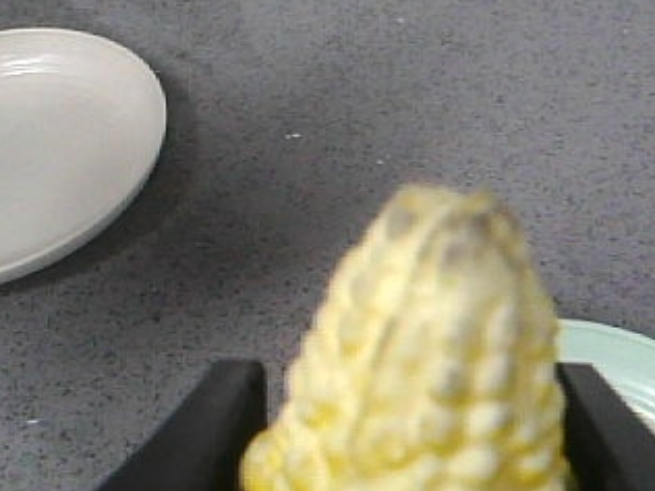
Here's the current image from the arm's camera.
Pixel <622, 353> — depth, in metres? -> Close to 0.425 m.
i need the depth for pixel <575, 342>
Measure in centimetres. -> Approximately 43.0 cm.
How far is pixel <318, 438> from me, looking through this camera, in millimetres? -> About 87 mm from the camera.
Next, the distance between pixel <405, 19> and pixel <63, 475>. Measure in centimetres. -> That's roughly 33.7 cm.
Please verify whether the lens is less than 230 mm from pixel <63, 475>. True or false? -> false
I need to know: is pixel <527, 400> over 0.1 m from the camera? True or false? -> false
